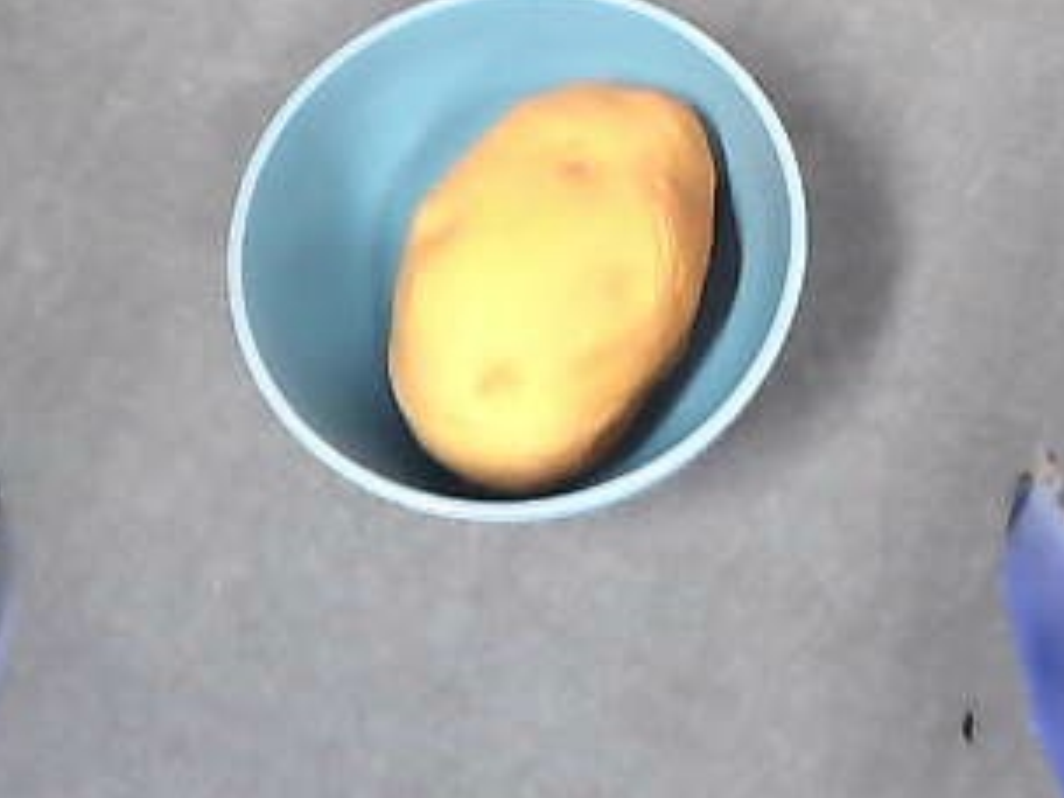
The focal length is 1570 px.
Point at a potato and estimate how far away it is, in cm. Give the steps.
Location: (551, 278)
Edge pixels: (404, 247), (696, 320)
Apparent size = √((696 - 404)² + (320 - 247)²) = 301 px
Actual size ≈ 6.4 cm
Distance from the camera = focal length · actual size / apparent size = 1570 · 6.4 / 301 = 33.4 cm
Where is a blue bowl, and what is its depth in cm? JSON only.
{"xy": [281, 292], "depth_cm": 34.3}
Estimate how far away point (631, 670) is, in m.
0.340
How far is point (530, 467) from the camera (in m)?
0.321
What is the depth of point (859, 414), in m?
0.357
